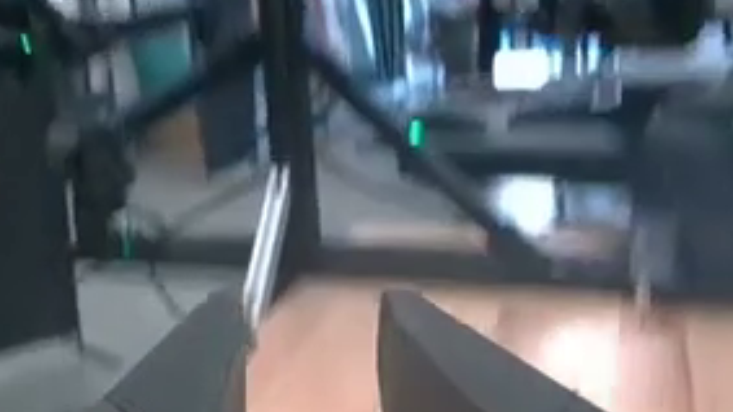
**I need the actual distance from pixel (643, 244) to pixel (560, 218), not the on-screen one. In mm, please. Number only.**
143

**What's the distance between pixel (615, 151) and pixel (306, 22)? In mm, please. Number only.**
468

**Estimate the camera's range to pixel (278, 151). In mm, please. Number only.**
795

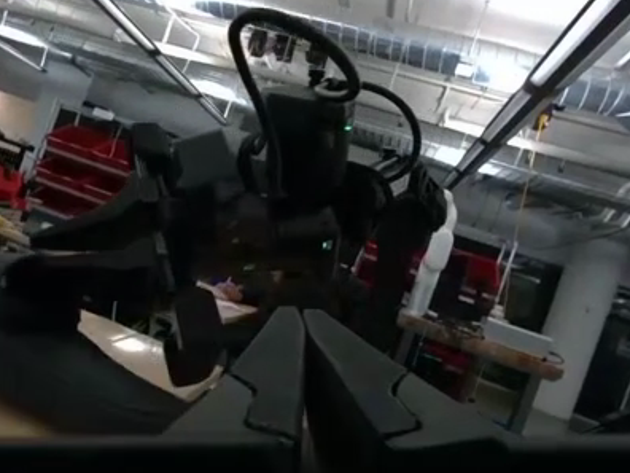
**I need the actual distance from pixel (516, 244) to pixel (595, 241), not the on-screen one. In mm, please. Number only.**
714

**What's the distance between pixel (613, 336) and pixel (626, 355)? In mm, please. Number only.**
189

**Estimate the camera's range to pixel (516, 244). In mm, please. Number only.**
4968

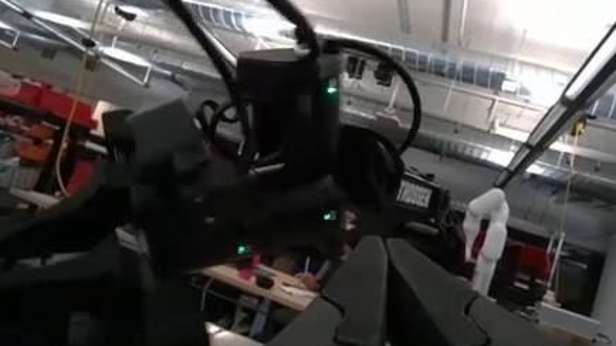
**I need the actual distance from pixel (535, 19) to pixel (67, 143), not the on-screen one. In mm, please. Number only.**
3221

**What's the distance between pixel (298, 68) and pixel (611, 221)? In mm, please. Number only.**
5312

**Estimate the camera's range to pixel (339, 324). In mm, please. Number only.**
65

